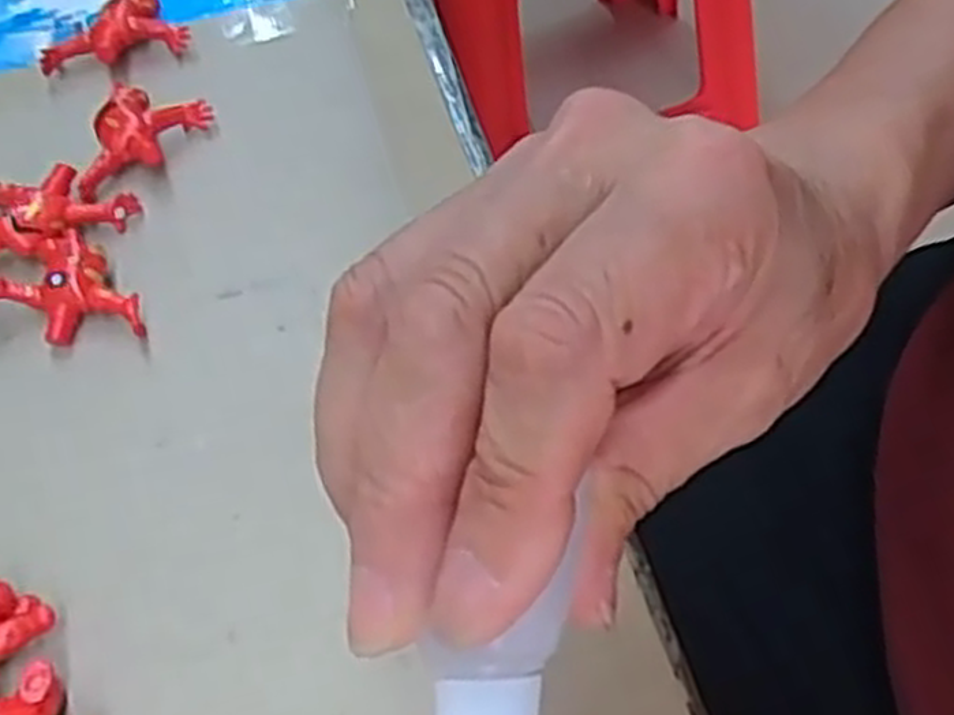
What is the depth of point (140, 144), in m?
0.347
